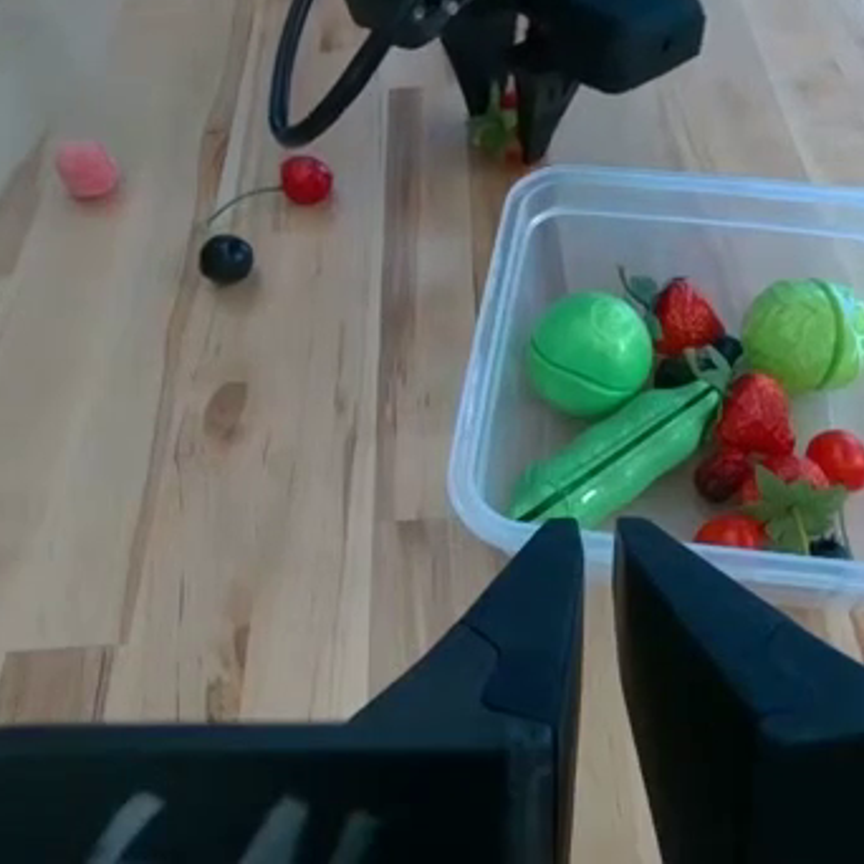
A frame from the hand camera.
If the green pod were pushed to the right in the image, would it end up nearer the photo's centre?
no

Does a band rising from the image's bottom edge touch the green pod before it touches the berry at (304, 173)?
yes

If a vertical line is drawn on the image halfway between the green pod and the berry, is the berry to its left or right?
left

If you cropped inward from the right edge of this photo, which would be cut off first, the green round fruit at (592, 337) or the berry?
the green round fruit

